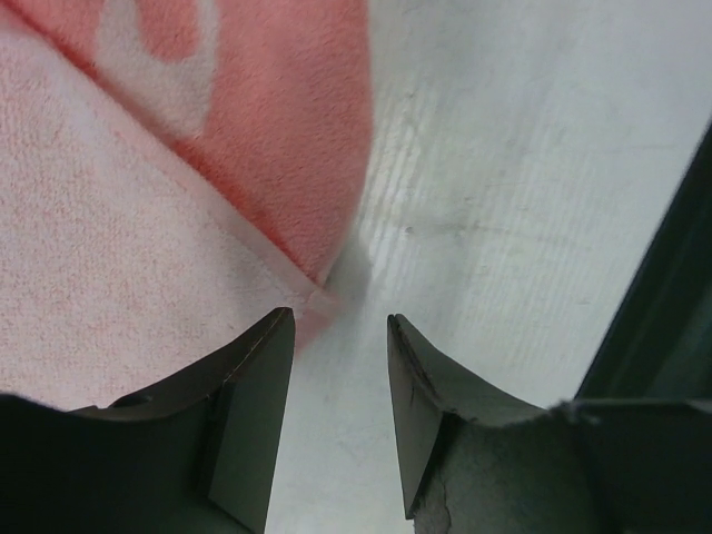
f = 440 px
The left/right gap between the gripper fingers and the pink towel at pixel [135, 269] measures 3.0 inches left.
Ignoring sideways offset, the pink towel at pixel [135, 269] is ahead of the fingertips along the gripper's axis by 0.8 inches.
